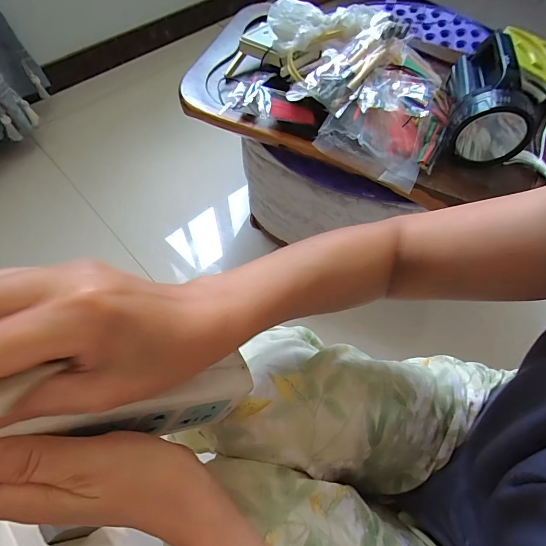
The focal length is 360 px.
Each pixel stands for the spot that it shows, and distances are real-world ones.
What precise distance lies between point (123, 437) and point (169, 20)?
54.68 inches

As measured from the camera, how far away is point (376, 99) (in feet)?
1.766

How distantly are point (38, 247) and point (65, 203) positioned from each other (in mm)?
169

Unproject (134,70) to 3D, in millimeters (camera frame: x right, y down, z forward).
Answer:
(-488, -710, 1255)

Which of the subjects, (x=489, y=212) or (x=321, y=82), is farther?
(x=321, y=82)

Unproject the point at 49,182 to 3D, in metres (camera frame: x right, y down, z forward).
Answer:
(-0.652, -0.264, 1.042)

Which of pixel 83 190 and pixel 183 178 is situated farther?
pixel 183 178

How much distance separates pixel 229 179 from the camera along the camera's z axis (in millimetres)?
1986

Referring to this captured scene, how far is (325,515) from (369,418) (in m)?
0.083

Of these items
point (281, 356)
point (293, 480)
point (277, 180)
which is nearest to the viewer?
point (293, 480)

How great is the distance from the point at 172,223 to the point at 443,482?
1.931 metres

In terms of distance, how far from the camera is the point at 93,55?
3.840ft

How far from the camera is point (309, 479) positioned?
28.7 cm

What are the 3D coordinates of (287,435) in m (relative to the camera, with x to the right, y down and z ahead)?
(0.011, 0.126, 0.277)

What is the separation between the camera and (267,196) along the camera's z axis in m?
0.752

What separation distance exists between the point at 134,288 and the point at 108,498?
99 millimetres

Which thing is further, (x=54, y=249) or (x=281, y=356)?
(x=54, y=249)

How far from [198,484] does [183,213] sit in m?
1.966

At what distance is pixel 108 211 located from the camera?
6.034 feet

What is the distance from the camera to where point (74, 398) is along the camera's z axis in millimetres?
158

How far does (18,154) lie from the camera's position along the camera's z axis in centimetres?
96.1

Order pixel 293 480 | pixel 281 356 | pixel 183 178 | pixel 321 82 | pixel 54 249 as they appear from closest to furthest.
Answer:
pixel 293 480, pixel 281 356, pixel 321 82, pixel 54 249, pixel 183 178

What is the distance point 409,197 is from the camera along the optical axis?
1.847ft
